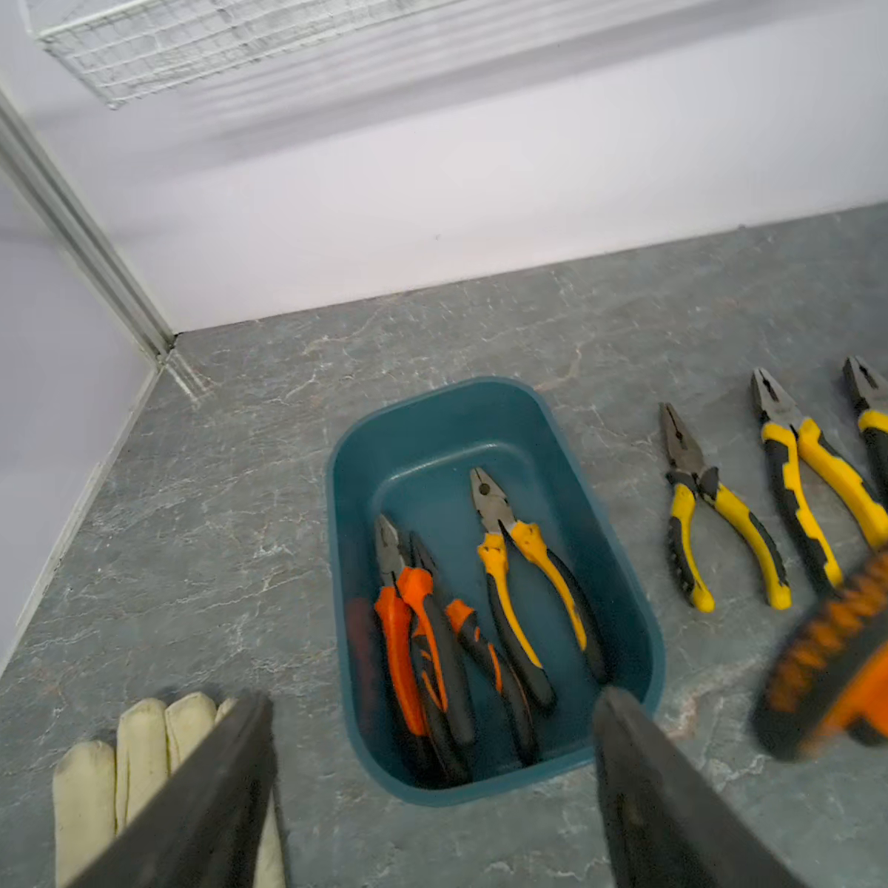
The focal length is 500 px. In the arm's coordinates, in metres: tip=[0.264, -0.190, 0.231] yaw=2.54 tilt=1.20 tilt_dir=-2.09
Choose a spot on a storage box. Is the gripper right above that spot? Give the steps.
Storage box: pixel (481, 408)
Where the gripper would land: (514, 837)
Gap right in the picture ≈ 0.009 m (as if seen from straight overhead; perspective puts the point's pixel left of the landing spot)
Gap up in the picture ≈ 0.254 m
Picture right, in the arm's axes = (cos(yaw), sin(yaw)) = (cos(2.54), sin(2.54)) = (-0.824, 0.566)
Picture up, in the arm's axes = (-sin(yaw), cos(yaw)) = (-0.566, -0.824)
Move = gap right × picture right + gap up × picture up = 0.009 × (-0.824, 0.566) + 0.254 × (-0.566, -0.824) = (-0.151, -0.204) m
New position = tip + move = (0.264, -0.190) + (-0.151, -0.204) = (0.113, -0.394) m
Length of the move = √((-0.151)² + (-0.204)²) = 0.254 m
Lined up (within 0.02 m)? 0.254 ≥ 0.02, so no
